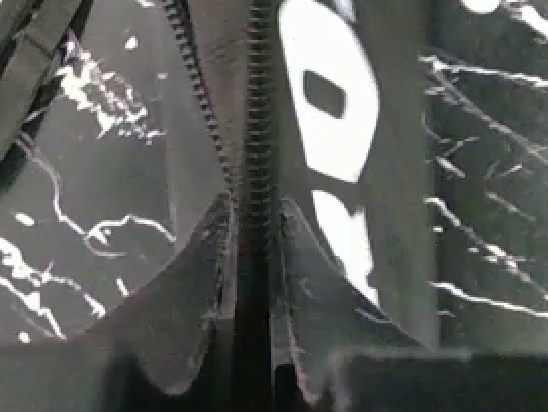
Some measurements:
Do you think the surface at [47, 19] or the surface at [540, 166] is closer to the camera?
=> Measured from the camera, the closer of the surface at [47, 19] and the surface at [540, 166] is the surface at [540, 166].
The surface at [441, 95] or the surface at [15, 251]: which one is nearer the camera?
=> Comparing the surface at [441, 95] and the surface at [15, 251], the smaller distance from the camera belongs to the surface at [441, 95].
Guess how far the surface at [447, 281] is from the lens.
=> The surface at [447, 281] appears at a camera distance of 307 mm.
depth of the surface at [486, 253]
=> Relative to the camera, the surface at [486, 253] sits at a depth of 299 mm.
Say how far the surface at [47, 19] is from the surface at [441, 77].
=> The vector from the surface at [47, 19] to the surface at [441, 77] has a length of 178 mm.
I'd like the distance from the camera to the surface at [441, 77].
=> The surface at [441, 77] is at a depth of 293 mm.
